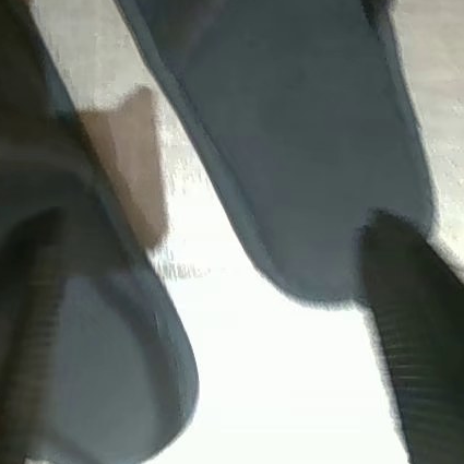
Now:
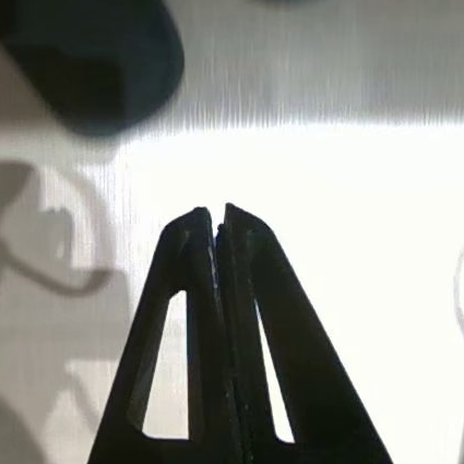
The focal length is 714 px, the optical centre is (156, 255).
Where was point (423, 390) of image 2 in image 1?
out of view
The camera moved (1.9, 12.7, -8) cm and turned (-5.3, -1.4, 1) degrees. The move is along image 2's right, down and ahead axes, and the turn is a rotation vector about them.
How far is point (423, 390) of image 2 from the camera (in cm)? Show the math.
In image 1: out of view, so can't triangulate
Estimated depth ~ 45.3 cm
